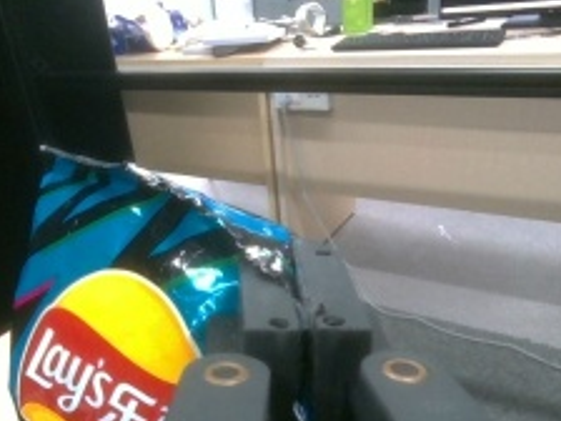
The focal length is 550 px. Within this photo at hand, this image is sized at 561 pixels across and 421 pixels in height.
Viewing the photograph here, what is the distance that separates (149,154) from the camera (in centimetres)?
190.1

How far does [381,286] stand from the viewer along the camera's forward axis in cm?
175.9

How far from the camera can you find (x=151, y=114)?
5.940ft

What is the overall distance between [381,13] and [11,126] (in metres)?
1.318

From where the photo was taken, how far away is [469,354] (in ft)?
4.738

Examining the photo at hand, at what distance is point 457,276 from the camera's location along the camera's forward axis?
177.7 centimetres

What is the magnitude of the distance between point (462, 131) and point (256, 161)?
0.602 m

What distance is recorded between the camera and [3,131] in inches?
52.25

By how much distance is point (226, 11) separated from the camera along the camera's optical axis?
131.37 inches

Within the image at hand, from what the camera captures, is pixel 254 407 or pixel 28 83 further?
pixel 28 83

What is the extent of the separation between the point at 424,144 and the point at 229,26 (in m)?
0.859

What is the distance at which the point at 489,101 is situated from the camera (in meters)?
1.348

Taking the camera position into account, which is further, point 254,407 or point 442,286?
point 442,286

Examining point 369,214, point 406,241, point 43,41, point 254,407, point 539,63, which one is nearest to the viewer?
point 254,407

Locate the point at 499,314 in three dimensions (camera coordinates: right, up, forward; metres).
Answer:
(0.620, -0.299, 1.586)

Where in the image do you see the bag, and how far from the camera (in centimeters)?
(118,322), 12.7 centimeters

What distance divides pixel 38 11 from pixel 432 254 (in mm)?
1409

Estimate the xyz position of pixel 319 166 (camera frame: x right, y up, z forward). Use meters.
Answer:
(0.109, 0.125, 1.620)
